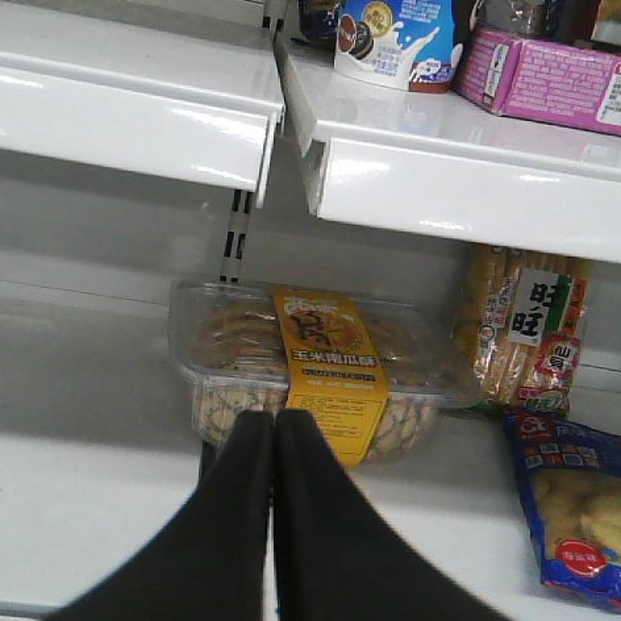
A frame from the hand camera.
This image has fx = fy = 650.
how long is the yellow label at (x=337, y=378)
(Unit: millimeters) It comes to about 153 millimeters.
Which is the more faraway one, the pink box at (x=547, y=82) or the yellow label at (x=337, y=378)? Probably the yellow label.
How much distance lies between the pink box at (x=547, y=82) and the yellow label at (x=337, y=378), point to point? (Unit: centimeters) 23.9 centimeters
